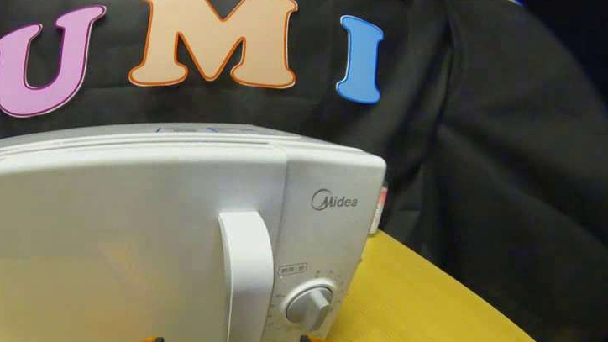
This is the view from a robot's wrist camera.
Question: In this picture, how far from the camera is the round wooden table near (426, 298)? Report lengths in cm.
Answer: 37.6cm

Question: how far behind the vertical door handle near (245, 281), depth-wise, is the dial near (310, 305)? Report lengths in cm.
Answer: 5.6cm

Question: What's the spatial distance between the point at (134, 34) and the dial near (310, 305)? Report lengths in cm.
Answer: 58.3cm

